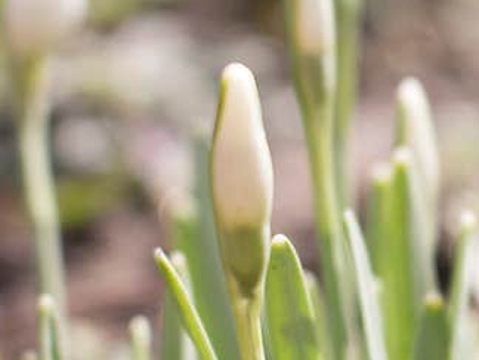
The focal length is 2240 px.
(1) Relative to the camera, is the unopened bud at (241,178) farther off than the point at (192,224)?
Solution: no
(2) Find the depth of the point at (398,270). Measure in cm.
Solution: I'd estimate 30.8 cm.
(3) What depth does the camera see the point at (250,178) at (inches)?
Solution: That's 9.7 in.
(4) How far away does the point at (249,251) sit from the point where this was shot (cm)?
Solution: Depth: 25.0 cm.
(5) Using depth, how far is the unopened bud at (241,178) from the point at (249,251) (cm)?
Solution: roughly 0.9 cm
